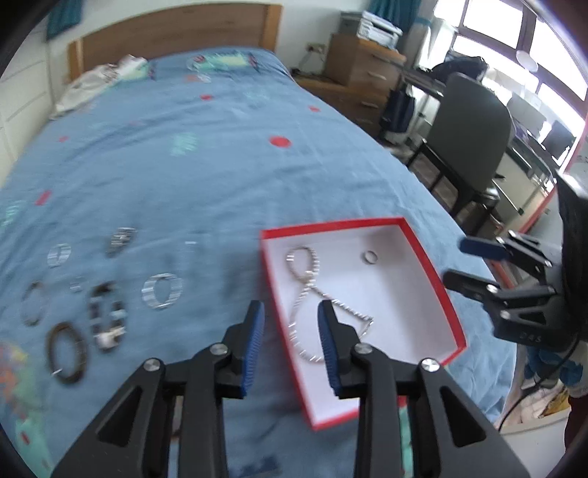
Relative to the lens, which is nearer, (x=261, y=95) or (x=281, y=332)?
(x=281, y=332)

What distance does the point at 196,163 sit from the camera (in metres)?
0.350

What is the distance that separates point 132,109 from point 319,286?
2.585 feet

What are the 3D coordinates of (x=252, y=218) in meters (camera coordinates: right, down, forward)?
(-0.051, -0.038, 0.295)

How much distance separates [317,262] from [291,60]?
1.802 meters

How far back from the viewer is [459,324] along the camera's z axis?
20.7 cm

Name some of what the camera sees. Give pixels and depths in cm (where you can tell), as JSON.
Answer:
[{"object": "silver bangle", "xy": [162, 291]}, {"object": "small silver ring", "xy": [370, 256]}, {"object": "blue bedcover", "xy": [221, 166], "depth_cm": 35.5}, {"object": "silver chain", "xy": [305, 283]}, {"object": "dark beaded bracelet", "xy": [107, 313]}, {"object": "brown bangle", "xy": [66, 353]}]

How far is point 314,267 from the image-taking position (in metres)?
0.268

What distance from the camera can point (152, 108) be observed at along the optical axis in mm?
498

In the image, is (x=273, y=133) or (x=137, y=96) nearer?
(x=273, y=133)

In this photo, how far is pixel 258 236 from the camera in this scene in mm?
279

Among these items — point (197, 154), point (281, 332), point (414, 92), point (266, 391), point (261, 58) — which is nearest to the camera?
point (266, 391)

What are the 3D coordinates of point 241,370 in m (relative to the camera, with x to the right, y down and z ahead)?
(-0.017, 0.043, 0.069)

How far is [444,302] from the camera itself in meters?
0.230

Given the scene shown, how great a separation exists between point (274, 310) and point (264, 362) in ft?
0.180

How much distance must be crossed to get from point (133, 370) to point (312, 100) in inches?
35.08

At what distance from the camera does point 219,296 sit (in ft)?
0.733

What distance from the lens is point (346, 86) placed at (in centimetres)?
129.0
